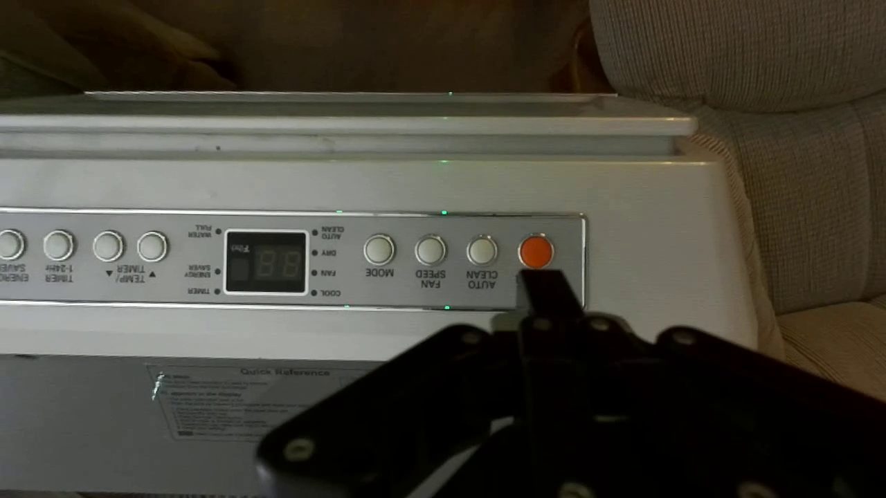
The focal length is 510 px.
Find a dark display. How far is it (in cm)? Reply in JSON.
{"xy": [266, 253], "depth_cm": 25.5}
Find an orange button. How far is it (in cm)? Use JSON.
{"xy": [536, 250], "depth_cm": 24.9}
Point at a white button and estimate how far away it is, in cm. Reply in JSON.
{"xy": [152, 243], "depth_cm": 25.6}
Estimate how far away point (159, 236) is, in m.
0.256
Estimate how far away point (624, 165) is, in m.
0.250
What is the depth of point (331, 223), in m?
0.254
